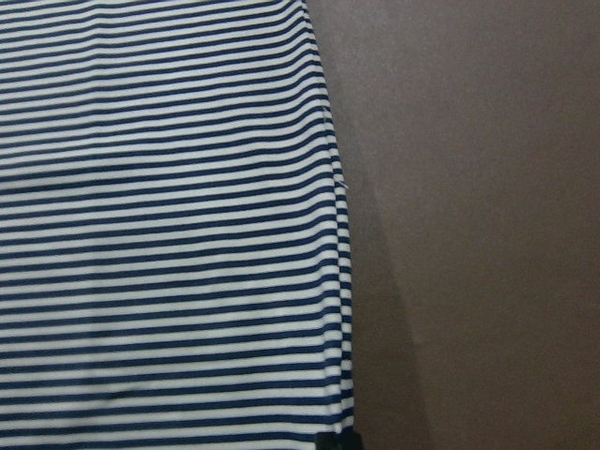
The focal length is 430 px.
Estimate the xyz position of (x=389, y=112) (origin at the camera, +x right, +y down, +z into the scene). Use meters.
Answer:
(0.042, -0.053, 0.207)

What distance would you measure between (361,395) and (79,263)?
0.141 meters

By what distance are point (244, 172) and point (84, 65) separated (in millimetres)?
108

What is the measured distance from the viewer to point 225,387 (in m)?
0.180

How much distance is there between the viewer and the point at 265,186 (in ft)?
0.669

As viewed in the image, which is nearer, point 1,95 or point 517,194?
point 517,194

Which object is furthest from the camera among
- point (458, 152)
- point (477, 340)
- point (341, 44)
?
point (341, 44)

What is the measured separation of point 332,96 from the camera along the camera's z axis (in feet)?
0.697

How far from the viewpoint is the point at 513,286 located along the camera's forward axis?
18.2 centimetres

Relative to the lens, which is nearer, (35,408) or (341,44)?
(35,408)

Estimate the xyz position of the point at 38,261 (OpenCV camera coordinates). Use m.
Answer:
(-0.125, 0.018, 0.206)

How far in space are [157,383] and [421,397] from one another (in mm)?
109

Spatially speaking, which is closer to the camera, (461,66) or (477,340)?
(477,340)

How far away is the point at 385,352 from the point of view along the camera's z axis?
17.9 cm

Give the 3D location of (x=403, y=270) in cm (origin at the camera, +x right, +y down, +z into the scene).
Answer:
(4.4, 2.0, 18.7)

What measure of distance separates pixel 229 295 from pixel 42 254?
95 mm

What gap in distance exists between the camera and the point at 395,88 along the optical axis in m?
0.210

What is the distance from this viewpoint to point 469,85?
207mm

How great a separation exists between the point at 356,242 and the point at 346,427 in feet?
0.246

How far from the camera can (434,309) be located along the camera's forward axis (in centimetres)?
18.2

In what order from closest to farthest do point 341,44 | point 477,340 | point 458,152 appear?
point 477,340, point 458,152, point 341,44

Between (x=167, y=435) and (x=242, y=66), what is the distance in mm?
176

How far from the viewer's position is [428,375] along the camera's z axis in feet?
0.575
